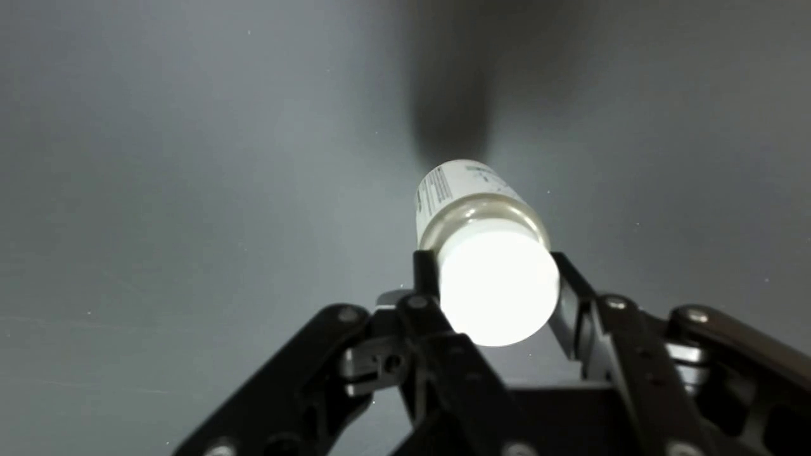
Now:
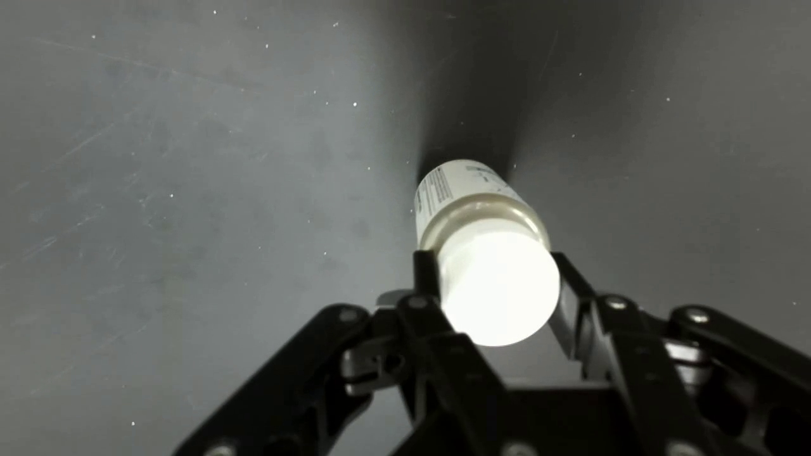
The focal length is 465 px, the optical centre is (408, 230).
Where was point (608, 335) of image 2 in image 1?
on the gripper
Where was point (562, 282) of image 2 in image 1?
on the gripper
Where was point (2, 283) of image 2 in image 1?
out of view
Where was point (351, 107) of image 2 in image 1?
hidden
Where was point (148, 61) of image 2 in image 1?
hidden
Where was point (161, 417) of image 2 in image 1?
out of view
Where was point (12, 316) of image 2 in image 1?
out of view
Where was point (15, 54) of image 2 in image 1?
hidden
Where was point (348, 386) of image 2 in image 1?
on the gripper
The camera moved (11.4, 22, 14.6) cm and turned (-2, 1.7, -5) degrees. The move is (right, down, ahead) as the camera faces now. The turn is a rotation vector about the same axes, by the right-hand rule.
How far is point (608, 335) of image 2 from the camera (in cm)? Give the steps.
In image 1: it moves with the camera, so can't triangulate
Depth by eye ≈ 10.6 cm
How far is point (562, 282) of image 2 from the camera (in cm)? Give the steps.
In image 1: it moves with the camera, so can't triangulate
Depth by eye ≈ 14.8 cm
